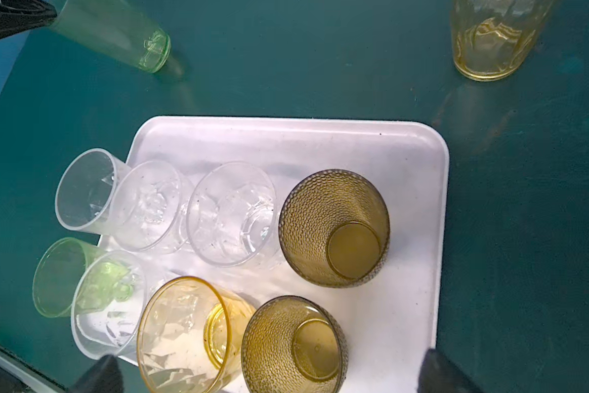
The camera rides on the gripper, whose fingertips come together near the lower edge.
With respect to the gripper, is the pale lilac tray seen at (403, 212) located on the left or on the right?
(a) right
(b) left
(a)
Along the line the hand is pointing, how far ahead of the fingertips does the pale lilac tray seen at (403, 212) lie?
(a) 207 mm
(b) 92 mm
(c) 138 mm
(a)
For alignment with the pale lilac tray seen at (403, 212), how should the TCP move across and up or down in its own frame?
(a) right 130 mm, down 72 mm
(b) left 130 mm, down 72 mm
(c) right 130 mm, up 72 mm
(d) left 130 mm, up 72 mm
(a)
